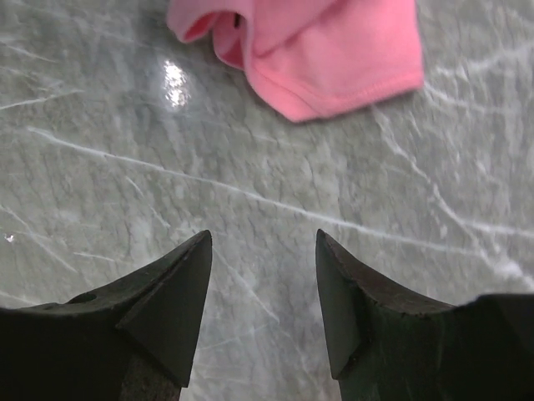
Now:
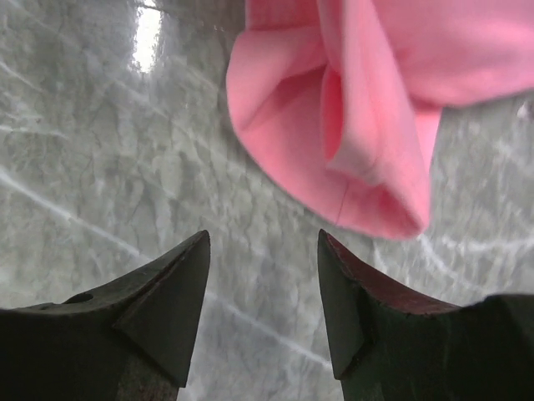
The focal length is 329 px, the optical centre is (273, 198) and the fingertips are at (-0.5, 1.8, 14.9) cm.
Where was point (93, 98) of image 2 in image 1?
[91, 53]
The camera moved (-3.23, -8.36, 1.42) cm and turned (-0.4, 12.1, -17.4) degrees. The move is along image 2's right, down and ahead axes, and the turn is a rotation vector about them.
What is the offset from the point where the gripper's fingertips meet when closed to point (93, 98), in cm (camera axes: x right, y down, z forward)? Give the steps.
Match in image 1: (91, 53)
Lens distortion: small
With the camera's turn undone = (91, 53) rotated by (0.4, -12.1, 17.4) degrees = (51, -36)
Shift in y = -36 − 98 = -134 px
Pixels from centre = -36 − 198 = -234 px
Depth = (focal length × move down − pixels from centre × move ahead) ÷ shift = (329 × (-8.36) − (-234) × 1.42) ÷ (-134) = (-2750.44 − (-332.28)) ÷ (-134) = -2418.16 ÷ (-134) = 18.0 cm
Right of the camera = (x − centre x) × depth ÷ focal length = (93 − 273) × 18.0 ÷ 329 = -9.8 cm
Down from the camera = (y − centre y) × depth ÷ focal length = (98 − 198) × 18.0 ÷ 329 = -5.5 cm
From the fingertips = (right, down, depth) − fingertips = (-9.8, -5.5, 18.0) − (-0.5, 1.8, 14.9) = (-9.3, -7.3, 3.1) cm
If I closed now, would that point be between the fingertips? no
